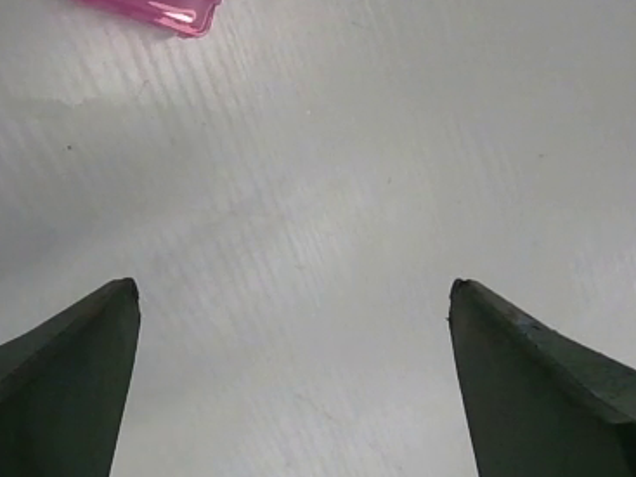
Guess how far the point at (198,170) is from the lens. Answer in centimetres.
Approximately 21.7 centimetres.
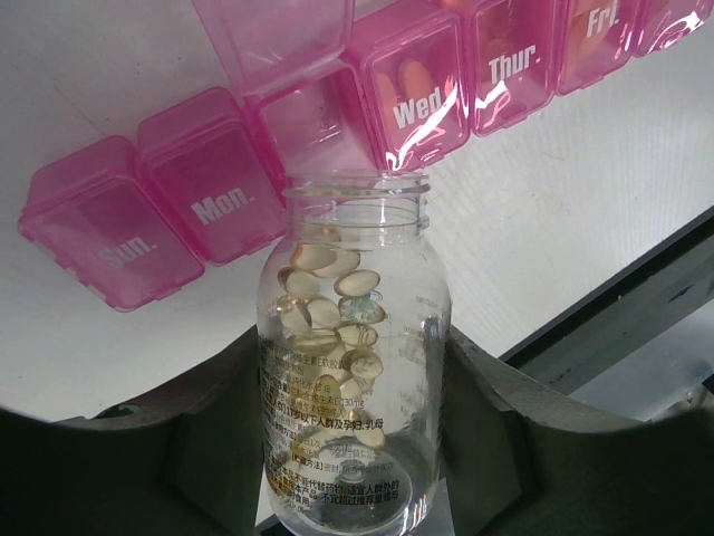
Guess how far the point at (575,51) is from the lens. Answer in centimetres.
Approximately 12.3 centimetres.
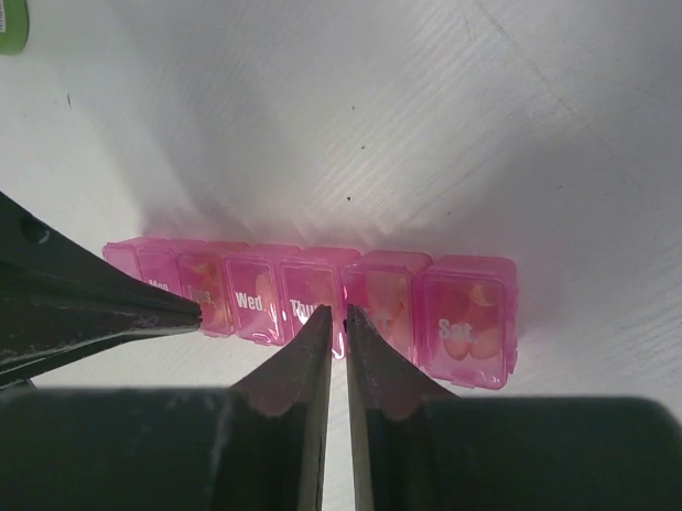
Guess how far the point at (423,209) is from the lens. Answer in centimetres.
Approximately 16.1 centimetres.
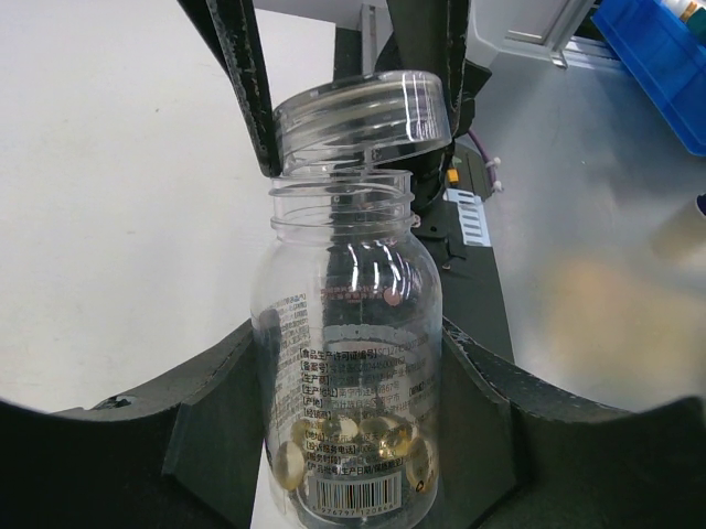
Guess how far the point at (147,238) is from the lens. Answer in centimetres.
Approximately 36.6 centimetres.
